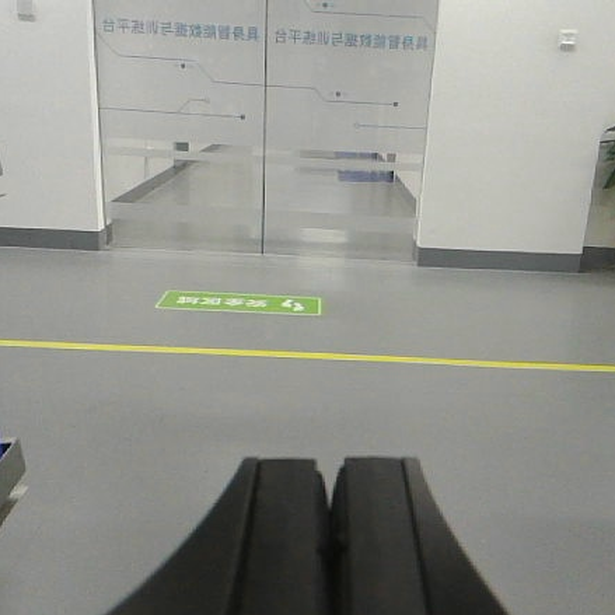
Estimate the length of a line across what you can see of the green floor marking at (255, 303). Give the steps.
Actual span ≈ 74.3 cm
Opposite edges: (160, 299), (321, 306)
Span in pixels = sqrt((321 - 160)^2 + (306 - 299)^2) = 161 px
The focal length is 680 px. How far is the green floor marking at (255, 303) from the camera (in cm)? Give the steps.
Distance = focal length * actual span / span in pixels = 680 * 74.3 / 161 = 313.8 cm
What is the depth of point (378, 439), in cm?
202.5
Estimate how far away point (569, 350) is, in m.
2.796
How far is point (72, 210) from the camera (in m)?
3.866
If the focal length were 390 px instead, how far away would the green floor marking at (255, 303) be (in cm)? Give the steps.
Distance = focal length * actual span / span in pixels = 390 * 74.3 / 161 = 180.0 cm
